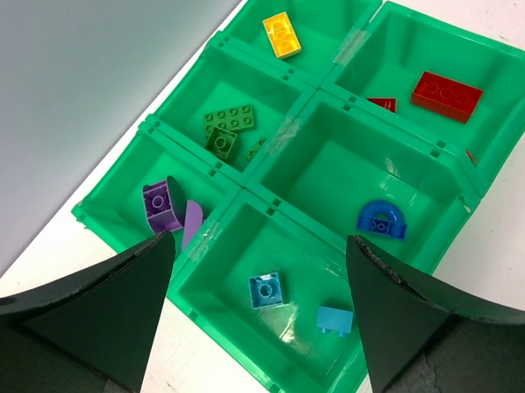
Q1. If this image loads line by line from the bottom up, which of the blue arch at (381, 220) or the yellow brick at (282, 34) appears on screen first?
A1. the blue arch

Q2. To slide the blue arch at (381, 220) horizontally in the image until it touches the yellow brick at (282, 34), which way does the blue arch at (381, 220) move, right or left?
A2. left

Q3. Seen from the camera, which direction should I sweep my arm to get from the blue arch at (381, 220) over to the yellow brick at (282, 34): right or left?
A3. left

